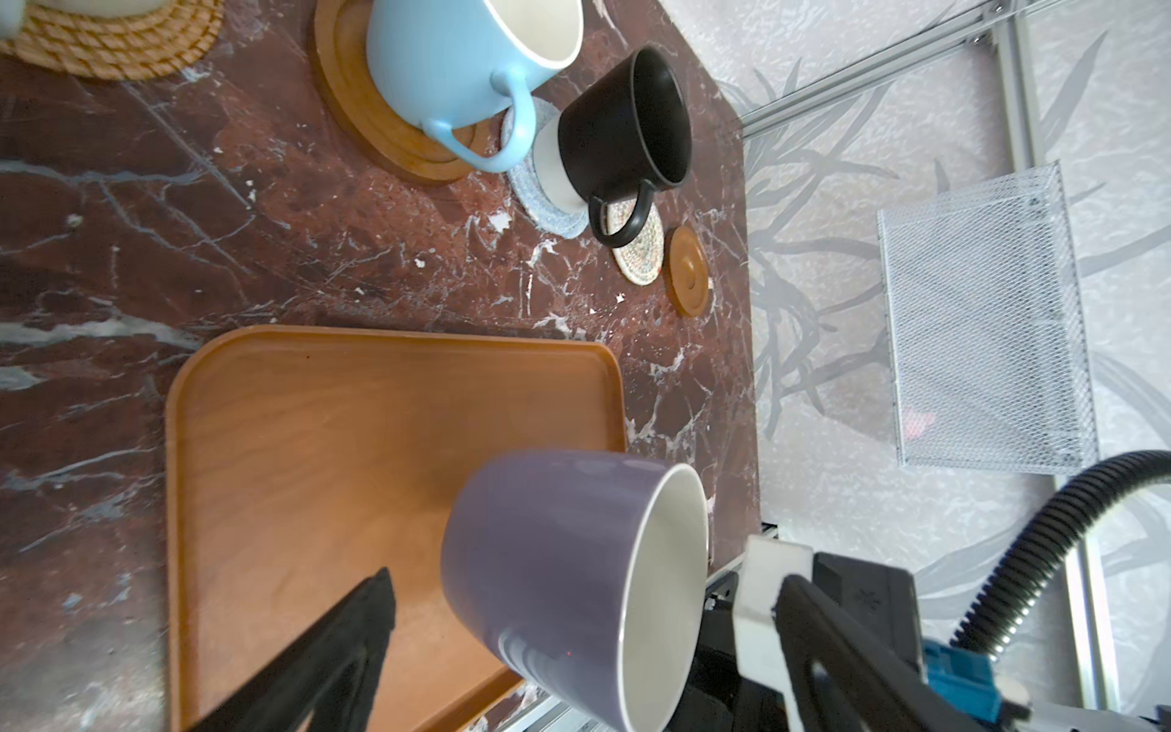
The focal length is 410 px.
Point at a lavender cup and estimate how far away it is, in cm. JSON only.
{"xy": [575, 540], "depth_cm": 13.7}
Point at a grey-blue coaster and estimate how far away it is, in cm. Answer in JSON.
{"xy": [567, 224], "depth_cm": 36.3}
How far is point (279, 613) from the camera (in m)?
0.191
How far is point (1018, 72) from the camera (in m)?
0.570
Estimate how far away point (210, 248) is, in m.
0.184
